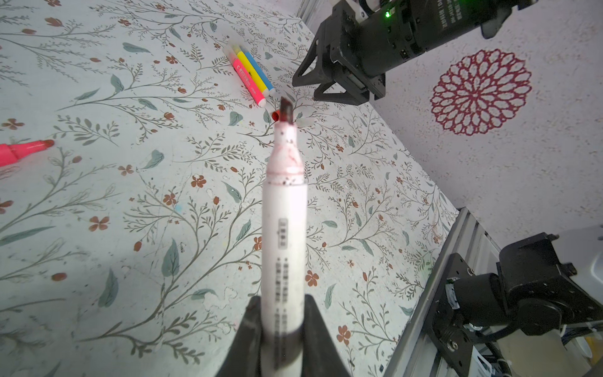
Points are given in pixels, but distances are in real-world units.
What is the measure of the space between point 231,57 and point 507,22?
1.809ft

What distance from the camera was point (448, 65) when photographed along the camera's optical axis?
19.81 inches

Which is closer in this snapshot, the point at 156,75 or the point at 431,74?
the point at 156,75

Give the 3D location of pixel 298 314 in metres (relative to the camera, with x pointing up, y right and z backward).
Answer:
(-0.040, 0.005, -0.071)

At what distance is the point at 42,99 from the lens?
8.18 inches

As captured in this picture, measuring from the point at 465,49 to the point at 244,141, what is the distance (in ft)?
1.792

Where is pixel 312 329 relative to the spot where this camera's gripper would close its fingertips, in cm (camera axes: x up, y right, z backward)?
(0.8, 1.0, 2.6)

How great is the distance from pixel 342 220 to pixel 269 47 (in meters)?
0.403

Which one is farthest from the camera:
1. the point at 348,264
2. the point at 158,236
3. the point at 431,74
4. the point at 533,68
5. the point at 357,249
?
the point at 431,74

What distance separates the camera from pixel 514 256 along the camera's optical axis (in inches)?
10.86

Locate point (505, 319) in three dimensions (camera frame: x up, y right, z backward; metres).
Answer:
(-0.163, 0.291, -0.276)

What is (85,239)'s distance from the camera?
0.172 m

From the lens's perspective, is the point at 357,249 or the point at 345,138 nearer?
the point at 357,249

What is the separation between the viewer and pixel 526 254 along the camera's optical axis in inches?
10.42

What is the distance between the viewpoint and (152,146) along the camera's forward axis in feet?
0.780

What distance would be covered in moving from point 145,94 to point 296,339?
1.016ft

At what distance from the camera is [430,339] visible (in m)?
0.285

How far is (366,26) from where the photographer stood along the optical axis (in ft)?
0.734

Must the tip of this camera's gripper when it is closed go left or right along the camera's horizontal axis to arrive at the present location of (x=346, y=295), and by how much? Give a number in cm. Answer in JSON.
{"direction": "right", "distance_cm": 7.8}

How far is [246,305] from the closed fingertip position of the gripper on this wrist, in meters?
0.130

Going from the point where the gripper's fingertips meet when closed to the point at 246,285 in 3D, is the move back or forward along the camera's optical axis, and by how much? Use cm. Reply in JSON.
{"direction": "forward", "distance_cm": 11.8}

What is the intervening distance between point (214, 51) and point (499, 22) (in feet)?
1.246

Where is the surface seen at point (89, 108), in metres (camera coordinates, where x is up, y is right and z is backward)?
(0.078, -0.207, -0.226)

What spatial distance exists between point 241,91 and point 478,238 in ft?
2.007

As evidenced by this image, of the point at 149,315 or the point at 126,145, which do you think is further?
the point at 126,145

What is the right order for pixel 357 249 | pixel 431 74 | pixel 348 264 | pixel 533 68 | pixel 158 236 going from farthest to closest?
pixel 431 74 → pixel 533 68 → pixel 357 249 → pixel 348 264 → pixel 158 236

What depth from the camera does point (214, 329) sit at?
0.183m
